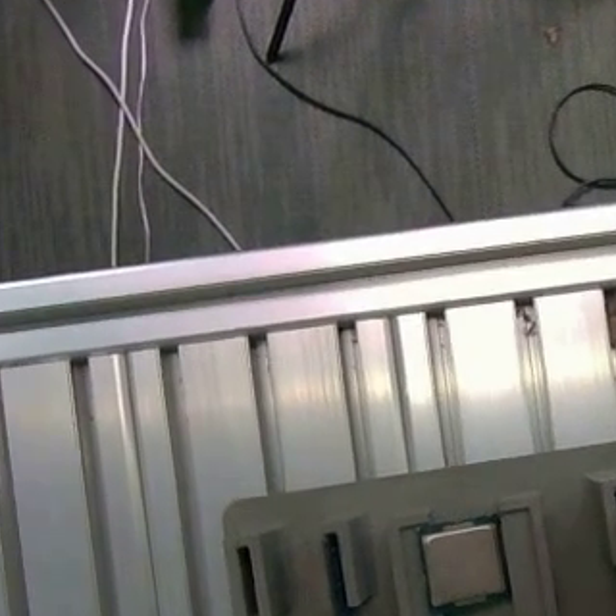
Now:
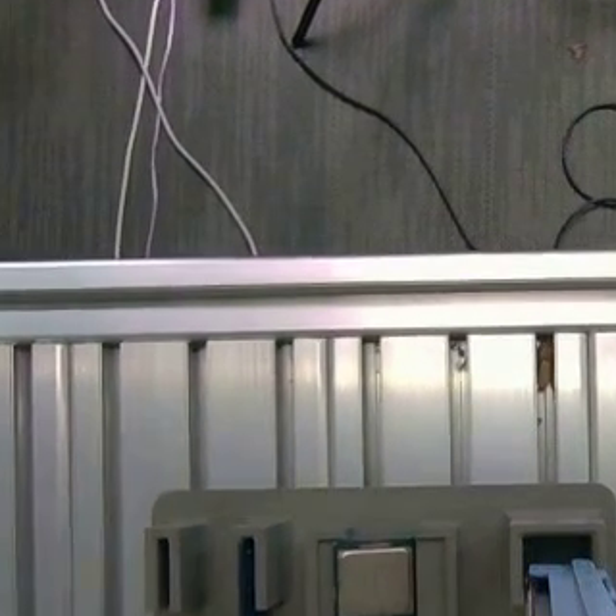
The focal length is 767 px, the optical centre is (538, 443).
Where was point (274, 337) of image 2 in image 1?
[335, 323]
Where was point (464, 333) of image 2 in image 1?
[530, 297]
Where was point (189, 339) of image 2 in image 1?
[248, 335]
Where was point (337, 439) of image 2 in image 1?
[413, 421]
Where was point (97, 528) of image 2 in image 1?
[175, 539]
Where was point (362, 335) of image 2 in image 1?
[426, 310]
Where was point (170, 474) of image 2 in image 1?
[245, 477]
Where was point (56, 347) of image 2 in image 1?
[113, 358]
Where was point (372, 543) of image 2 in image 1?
[455, 524]
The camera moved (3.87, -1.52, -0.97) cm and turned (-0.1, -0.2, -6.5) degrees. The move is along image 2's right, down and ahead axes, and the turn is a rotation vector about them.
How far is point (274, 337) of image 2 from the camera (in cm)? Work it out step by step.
In image 1: (335, 323)
Lens distortion: small
Without the rotation = (335, 323) rotated by (0.1, 0.2, 6.5) degrees = (353, 300)
Parallax in x = 353 - 274 = 79 px
Pixels from centre = 353 - 538 = -185 px
Depth = (focal length * move right - pixels from centre * move ahead) / parallax = (767 * 3.87 - (-185) * (-0.97)) / 79 = (2968.29 - 179.45) / 79 = 2788.84 / 79 = 35.3 cm
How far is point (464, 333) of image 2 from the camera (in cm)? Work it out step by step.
In image 1: (530, 297)
Lens distortion: small
Without the rotation = (530, 297) rotated by (0.1, 0.2, 6.5) degrees = (549, 296)
Parallax in x = 549 - 464 = 85 px
Pixels from centre = 549 - 538 = 11 px
Depth = (focal length * move right - pixels from centre * move ahead) / parallax = (767 * 3.87 - 11 * (-0.97)) / 85 = (2968.29 - (-10.67)) / 85 = 2978.96 / 85 = 35.0 cm
